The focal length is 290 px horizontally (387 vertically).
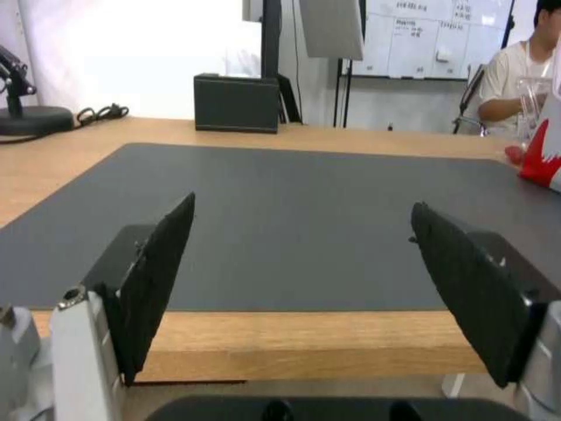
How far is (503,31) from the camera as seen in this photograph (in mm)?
2786

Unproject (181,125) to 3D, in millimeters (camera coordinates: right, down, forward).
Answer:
(-250, -160, 715)

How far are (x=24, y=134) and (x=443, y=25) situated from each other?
3241 millimetres

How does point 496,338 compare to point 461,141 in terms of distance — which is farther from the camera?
point 461,141

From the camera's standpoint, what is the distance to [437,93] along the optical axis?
3.02 m

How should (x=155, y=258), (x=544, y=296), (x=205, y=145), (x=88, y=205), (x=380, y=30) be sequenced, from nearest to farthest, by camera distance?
(x=544, y=296), (x=155, y=258), (x=88, y=205), (x=205, y=145), (x=380, y=30)

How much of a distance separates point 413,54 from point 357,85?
0.55 m

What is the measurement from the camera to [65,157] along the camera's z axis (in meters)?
0.48

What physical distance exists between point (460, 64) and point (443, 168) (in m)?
2.92

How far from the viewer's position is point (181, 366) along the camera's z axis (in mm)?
199

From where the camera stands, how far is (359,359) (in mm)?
205

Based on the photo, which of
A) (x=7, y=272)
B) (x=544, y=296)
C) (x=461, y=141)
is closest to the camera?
(x=544, y=296)

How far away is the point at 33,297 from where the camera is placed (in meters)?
0.22

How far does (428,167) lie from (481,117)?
5.458 ft

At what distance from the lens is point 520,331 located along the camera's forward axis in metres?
0.07

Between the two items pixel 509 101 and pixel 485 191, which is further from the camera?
pixel 509 101

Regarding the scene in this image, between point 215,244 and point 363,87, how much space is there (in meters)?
2.99

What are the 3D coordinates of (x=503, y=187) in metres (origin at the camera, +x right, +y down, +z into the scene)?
(0.378, -0.028, 0.477)

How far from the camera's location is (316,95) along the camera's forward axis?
2.92 meters

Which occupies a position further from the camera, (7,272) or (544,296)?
(7,272)

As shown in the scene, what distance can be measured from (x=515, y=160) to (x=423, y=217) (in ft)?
2.26

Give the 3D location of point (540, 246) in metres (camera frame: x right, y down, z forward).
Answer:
(0.289, 0.031, 0.313)

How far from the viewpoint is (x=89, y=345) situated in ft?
0.21
